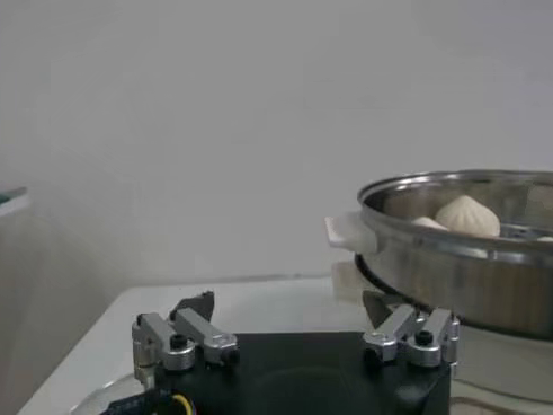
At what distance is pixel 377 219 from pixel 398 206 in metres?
0.151

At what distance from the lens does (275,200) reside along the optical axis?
2.322 ft

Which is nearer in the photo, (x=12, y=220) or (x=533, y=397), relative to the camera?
(x=533, y=397)

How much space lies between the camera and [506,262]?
10.38 inches

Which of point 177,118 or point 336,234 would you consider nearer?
point 336,234

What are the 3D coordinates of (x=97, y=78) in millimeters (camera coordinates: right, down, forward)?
(-322, -231, 658)

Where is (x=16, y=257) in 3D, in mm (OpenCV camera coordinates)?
(-541, 104, 750)

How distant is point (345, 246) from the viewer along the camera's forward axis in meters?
0.365

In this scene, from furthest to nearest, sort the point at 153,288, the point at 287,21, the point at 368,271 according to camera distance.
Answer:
1. the point at 153,288
2. the point at 287,21
3. the point at 368,271

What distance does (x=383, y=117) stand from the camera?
2.186 feet

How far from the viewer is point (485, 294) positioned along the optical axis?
27.4 cm

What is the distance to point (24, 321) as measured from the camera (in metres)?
0.789

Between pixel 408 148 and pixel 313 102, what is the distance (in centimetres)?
19.1

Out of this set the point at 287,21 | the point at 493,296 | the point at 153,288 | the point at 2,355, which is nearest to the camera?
the point at 493,296

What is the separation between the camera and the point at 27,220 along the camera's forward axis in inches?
28.70

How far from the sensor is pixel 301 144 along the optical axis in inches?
26.81

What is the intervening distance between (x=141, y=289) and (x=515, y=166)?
753mm

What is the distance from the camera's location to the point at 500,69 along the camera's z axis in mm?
647

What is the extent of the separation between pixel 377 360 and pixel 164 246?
0.633 m

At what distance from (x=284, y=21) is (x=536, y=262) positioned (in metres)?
0.537

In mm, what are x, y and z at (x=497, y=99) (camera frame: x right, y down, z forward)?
(386, -188, 659)

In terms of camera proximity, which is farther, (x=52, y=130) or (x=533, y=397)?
(x=52, y=130)

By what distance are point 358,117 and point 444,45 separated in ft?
0.596
